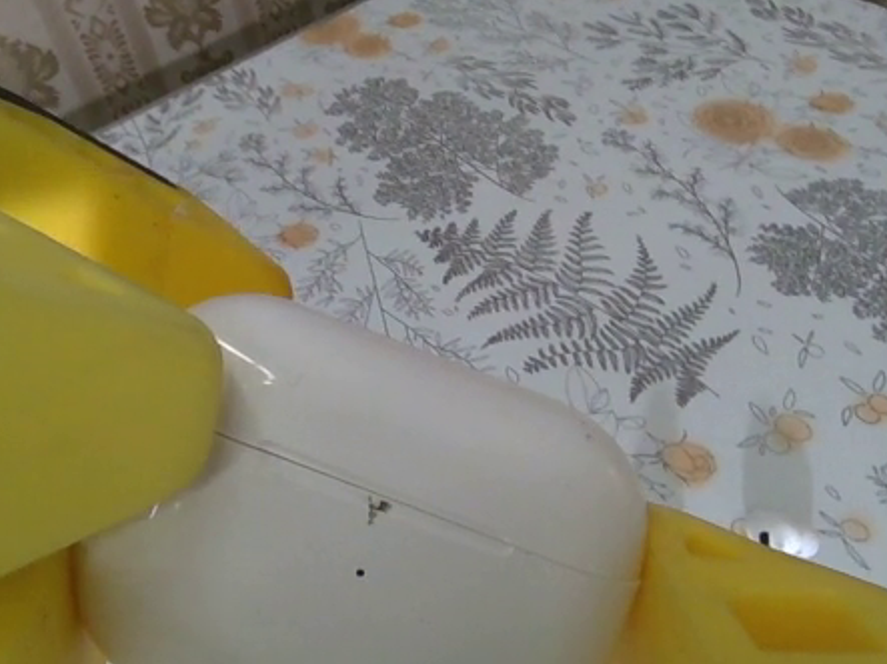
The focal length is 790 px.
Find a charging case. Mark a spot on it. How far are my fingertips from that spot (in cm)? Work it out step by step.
Where the fingertips would meet: at (352, 560), depth ~ 9.3 cm
Charging case: at (369, 537), depth ~ 7.5 cm
Forward = object depth - fingertip depth = 7.5 - 9.3 = -1.8 cm
Right of the fingertips ~ 0.1 cm
Down from the fingertips ~ -0.9 cm
Total distance = sqrt(forward**2 + right**2 + down**2) = sqrt((-1.8)**2 + 0.1**2 + (-0.9)**2) = 2.0 cm
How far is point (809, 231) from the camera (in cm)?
37.5
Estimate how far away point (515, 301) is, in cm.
37.3
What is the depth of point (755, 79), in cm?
46.0
